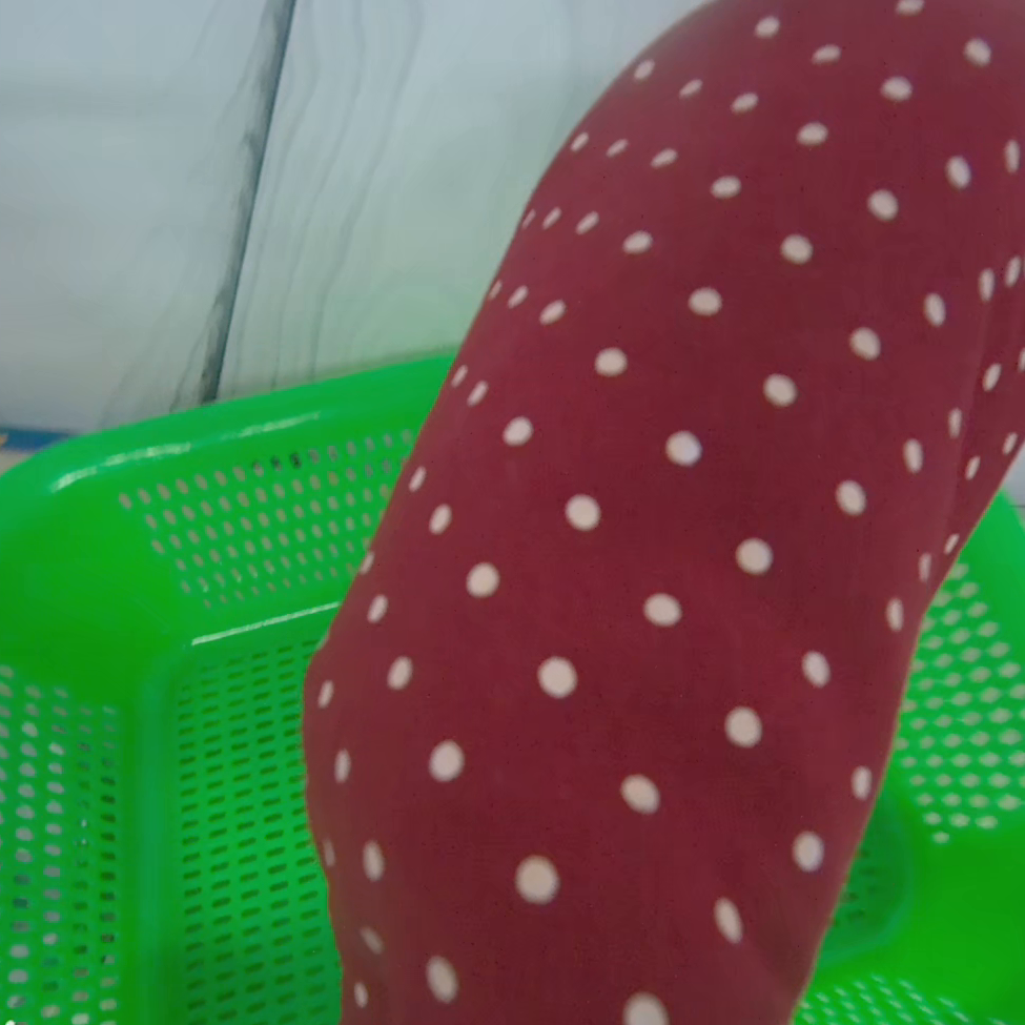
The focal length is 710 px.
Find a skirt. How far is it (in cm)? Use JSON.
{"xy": [699, 505], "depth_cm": 8.0}
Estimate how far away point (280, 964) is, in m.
0.264
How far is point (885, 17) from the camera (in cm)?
9.8
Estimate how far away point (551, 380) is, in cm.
8.9
